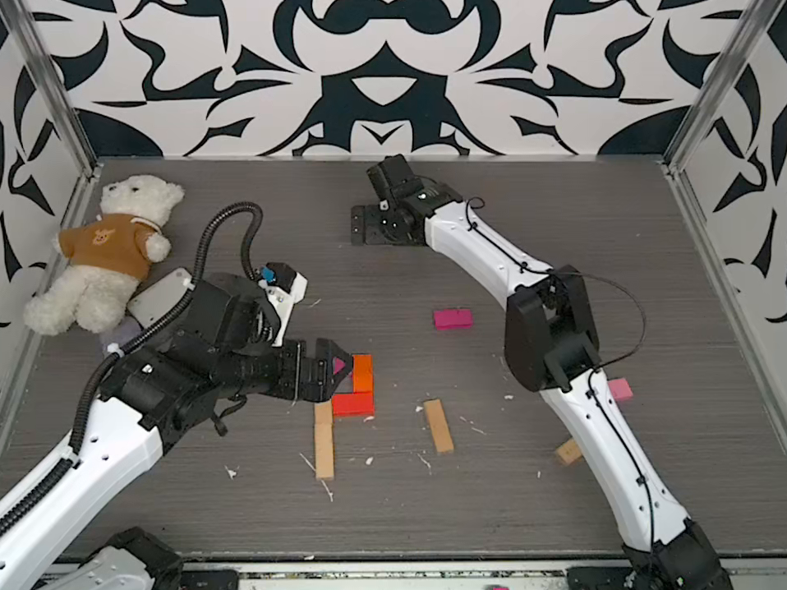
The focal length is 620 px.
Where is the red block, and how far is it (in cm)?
(358, 403), 91.3 cm
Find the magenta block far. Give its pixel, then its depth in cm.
(446, 318), 100.0 cm
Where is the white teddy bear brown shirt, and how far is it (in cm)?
(108, 255), 99.6 cm
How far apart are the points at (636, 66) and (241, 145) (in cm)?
75.5
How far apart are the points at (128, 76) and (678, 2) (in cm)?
95.2
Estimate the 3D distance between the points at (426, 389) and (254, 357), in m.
0.372
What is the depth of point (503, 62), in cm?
110.9
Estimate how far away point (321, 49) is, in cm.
108.6
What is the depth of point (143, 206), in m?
1.046
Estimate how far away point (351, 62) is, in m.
1.109
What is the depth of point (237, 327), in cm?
59.7
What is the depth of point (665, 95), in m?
1.173
